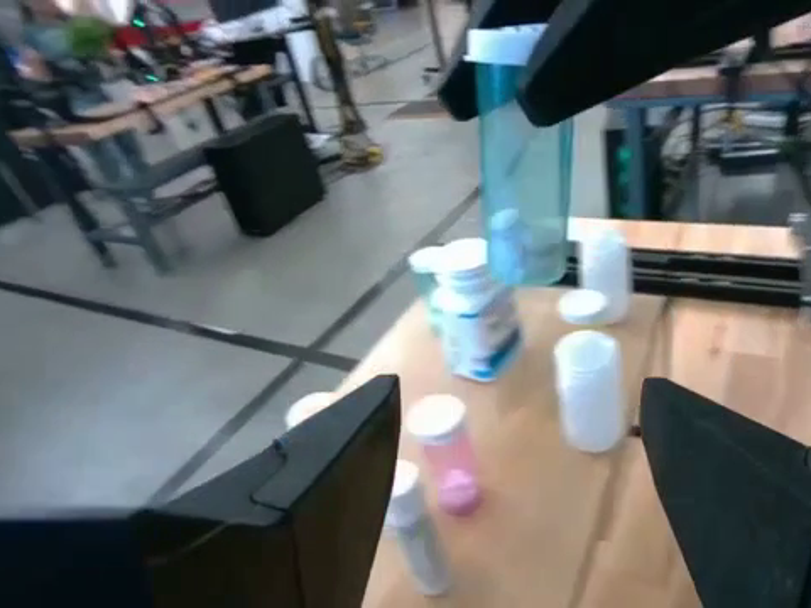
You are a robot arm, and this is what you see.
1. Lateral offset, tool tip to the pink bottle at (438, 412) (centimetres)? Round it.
3 cm left.
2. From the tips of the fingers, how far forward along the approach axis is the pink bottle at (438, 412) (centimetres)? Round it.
Approximately 13 cm.
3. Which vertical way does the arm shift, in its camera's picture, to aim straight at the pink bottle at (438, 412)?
Down.
